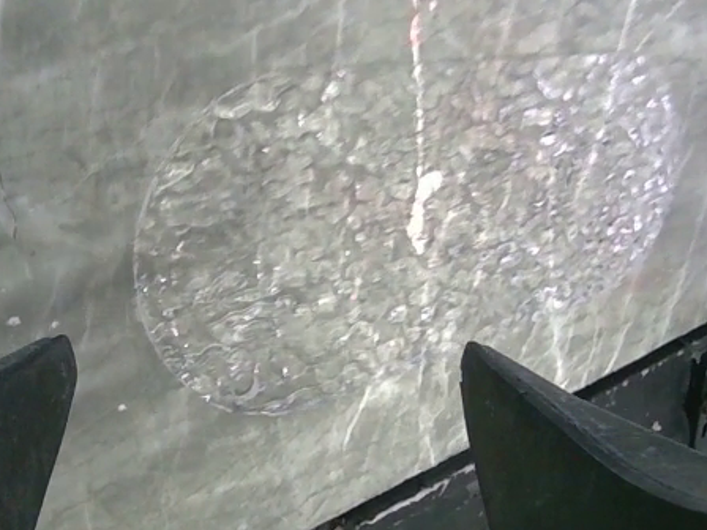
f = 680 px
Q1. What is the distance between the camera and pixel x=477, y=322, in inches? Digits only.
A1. 11.9

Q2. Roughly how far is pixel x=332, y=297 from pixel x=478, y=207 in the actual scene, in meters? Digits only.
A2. 0.079

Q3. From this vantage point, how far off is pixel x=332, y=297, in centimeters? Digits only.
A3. 24.7

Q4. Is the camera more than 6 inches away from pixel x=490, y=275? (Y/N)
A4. Y

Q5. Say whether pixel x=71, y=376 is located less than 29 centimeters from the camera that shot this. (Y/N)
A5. Y

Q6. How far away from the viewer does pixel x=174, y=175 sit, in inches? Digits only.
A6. 7.8

